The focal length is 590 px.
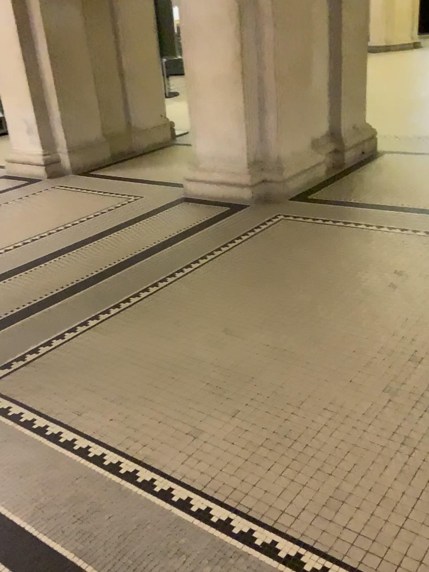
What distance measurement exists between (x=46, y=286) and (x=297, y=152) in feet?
8.25

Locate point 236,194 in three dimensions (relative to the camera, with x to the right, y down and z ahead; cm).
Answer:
(18, -74, 481)

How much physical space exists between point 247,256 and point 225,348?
115 centimetres

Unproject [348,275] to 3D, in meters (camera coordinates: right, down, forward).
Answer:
(0.75, -0.06, 3.34)

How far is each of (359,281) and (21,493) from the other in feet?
6.82

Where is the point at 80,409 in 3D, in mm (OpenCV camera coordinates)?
(-539, 496, 2345)

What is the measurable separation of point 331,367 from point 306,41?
3300 millimetres

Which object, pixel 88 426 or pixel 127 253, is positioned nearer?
pixel 88 426

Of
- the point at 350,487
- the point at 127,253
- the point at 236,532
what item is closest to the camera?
the point at 236,532

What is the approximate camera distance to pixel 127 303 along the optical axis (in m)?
3.25

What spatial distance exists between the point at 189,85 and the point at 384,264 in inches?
94.6

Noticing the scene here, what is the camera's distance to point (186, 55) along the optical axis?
478cm

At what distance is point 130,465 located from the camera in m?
2.02

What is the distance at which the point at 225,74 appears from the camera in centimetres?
464

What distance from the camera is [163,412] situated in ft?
7.52

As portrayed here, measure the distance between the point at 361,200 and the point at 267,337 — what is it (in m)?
2.23

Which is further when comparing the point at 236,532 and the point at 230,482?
the point at 230,482

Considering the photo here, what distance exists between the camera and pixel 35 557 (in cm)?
168

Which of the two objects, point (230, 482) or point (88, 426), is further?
point (88, 426)

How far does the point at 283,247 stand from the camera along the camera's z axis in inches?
151

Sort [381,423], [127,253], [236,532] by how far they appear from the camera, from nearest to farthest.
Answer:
[236,532] < [381,423] < [127,253]

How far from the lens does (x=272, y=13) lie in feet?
14.9

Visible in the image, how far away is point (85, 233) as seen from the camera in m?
4.44
